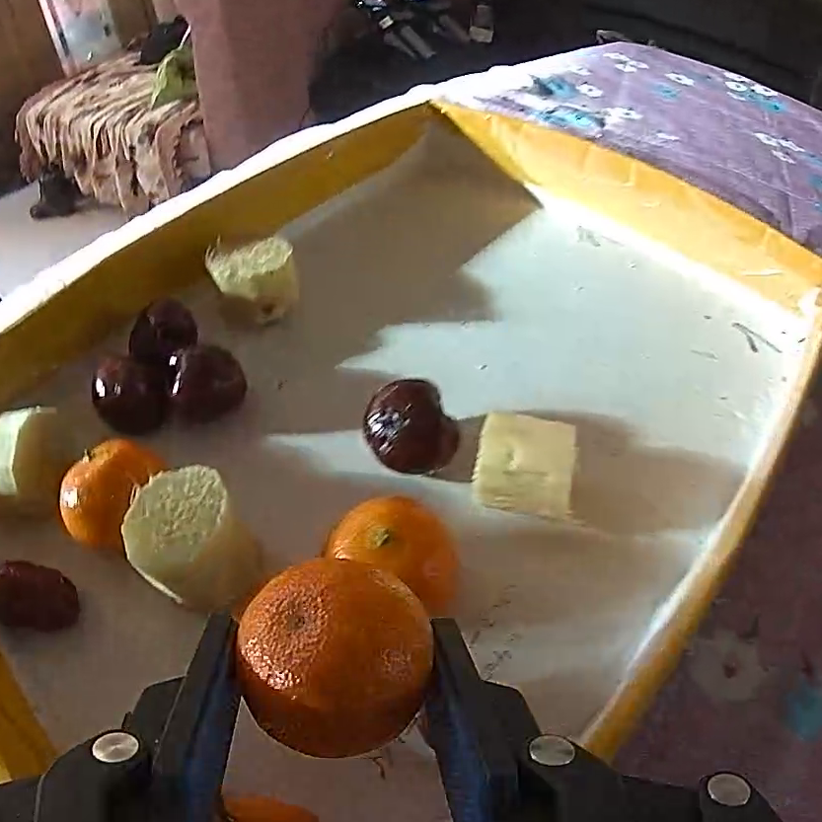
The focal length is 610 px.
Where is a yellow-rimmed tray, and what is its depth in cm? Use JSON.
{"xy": [534, 269], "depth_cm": 24.2}
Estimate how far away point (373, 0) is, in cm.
103.8
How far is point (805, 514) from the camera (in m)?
0.160
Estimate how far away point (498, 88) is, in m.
0.373
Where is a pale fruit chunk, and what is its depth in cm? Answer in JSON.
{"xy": [184, 537], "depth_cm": 14.9}
